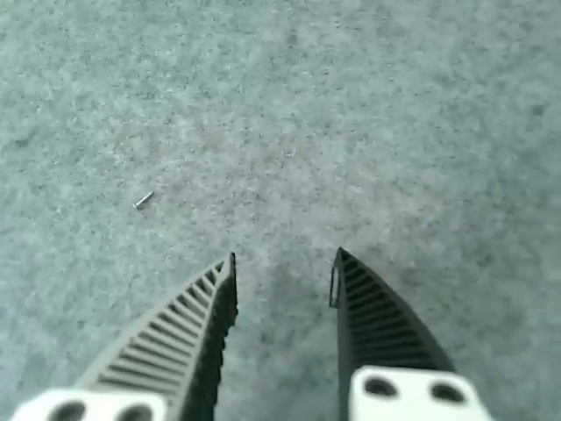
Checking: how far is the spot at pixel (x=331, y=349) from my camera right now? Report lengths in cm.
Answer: About 12.5 centimetres.
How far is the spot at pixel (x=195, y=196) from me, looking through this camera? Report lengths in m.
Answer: Roughly 0.152 metres from the viewpoint.
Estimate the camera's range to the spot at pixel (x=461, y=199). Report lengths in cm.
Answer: 13.6 centimetres from the camera.
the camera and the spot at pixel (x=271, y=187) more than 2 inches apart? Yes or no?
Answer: yes
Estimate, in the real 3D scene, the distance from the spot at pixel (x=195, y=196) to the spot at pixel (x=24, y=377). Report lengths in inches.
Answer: 3.3 inches
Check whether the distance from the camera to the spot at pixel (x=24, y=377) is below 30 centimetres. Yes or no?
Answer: yes
